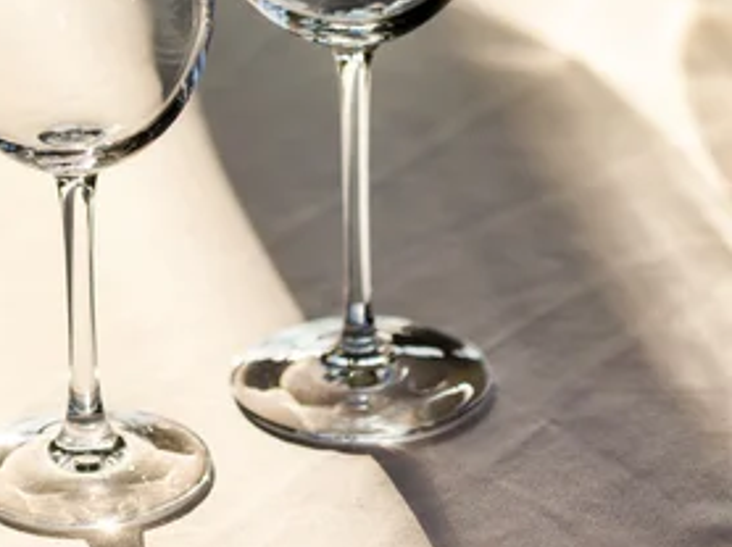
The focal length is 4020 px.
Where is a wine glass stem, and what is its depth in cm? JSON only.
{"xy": [356, 211], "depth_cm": 114.2}
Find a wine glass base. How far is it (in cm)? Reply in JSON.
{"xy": [362, 395], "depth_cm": 113.4}
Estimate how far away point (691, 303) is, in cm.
117.1
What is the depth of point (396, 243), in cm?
121.3
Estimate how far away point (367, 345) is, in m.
1.149
